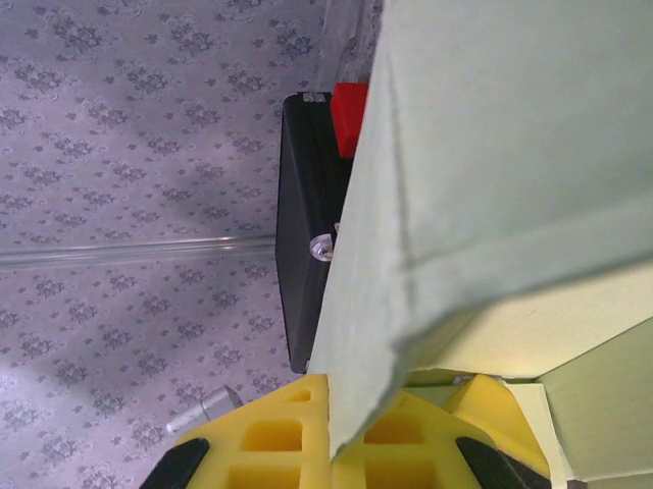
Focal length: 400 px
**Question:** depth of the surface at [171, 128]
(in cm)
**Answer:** 60.3 cm

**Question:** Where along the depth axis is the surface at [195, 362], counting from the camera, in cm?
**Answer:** 71.5 cm

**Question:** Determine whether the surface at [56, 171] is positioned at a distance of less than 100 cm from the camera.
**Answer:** yes

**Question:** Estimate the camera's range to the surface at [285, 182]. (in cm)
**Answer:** 44.2 cm

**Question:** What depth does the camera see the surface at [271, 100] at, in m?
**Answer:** 0.590 m

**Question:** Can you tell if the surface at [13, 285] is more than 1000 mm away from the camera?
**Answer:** no

